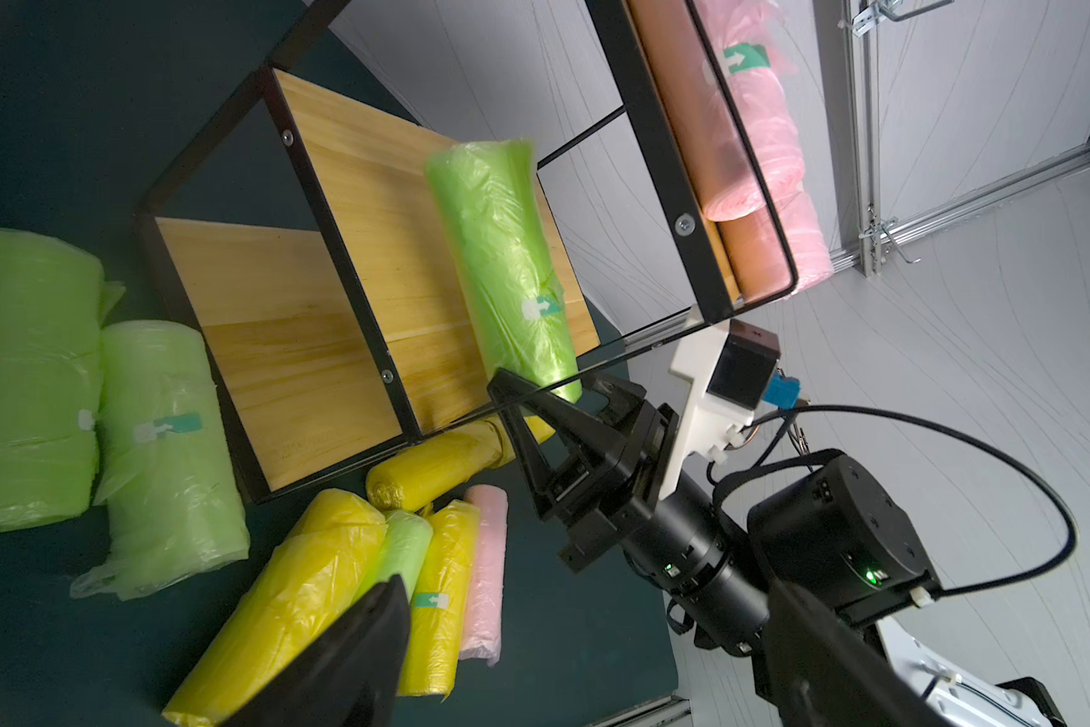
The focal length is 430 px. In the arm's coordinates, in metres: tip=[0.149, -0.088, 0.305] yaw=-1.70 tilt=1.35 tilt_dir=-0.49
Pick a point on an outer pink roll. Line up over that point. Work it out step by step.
Outer pink roll: at (488, 497)
Going straight down, the gripper lands at: (99, 680)
Offset right in the picture: about 0.217 m
Offset up in the picture: about 0.162 m
Picture right, in the arm's axes = (cos(yaw), sin(yaw)) = (cos(-1.70), sin(-1.70)) = (-0.129, -0.992)
Picture up, in the arm's axes = (-sin(yaw), cos(yaw)) = (0.992, -0.129)
Move = offset right * picture right + offset up * picture up = 0.217 * (-0.129, -0.992) + 0.162 * (0.992, -0.129) = (0.133, -0.236) m
New position = tip + move = (0.149, -0.088) + (0.133, -0.236) = (0.282, -0.324) m
Distance to move = sqrt(0.133^2 + (-0.236)^2) = 0.271 m
Lined up already (within 0.02 m)? 0.271 >= 0.02, so no
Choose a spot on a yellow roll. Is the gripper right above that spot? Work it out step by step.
Yellow roll: at (441, 592)
Going straight down, the gripper lands at: (99, 680)
Offset right in the picture: about 0.174 m
Offset up in the picture: about 0.067 m
Picture right, in the arm's axes = (cos(yaw), sin(yaw)) = (cos(-1.70), sin(-1.70)) = (-0.129, -0.992)
Picture up, in the arm's axes = (-sin(yaw), cos(yaw)) = (0.992, -0.129)
Move = offset right * picture right + offset up * picture up = 0.174 * (-0.129, -0.992) + 0.067 * (0.992, -0.129) = (0.044, -0.181) m
New position = tip + move = (0.149, -0.088) + (0.044, -0.181) = (0.193, -0.269) m
Distance to move = sqrt(0.044^2 + (-0.181)^2) = 0.186 m
Lined up (within 0.02 m)? 0.186 >= 0.02, so no
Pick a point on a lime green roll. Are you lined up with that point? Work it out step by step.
Lime green roll: at (479, 175)
Going straight down, the gripper lands at: (99, 680)
Offset right in the picture: about -0.015 m, after correcting for the viewing angle (in raw pixels, the point is right of the landing spot)
Offset up in the picture: about 0.220 m
Picture right, in the arm's axes = (cos(yaw), sin(yaw)) = (cos(-1.70), sin(-1.70)) = (-0.129, -0.992)
Picture up, in the arm's axes = (-sin(yaw), cos(yaw)) = (0.992, -0.129)
Move = offset right * picture right + offset up * picture up = -0.015 * (-0.129, -0.992) + 0.220 * (0.992, -0.129) = (0.220, -0.014) m
New position = tip + move = (0.149, -0.088) + (0.220, -0.014) = (0.369, -0.102) m
Distance to move = sqrt(0.220^2 + (-0.014)^2) = 0.220 m
Lined up (within 0.02 m)? 0.220 >= 0.02, so no
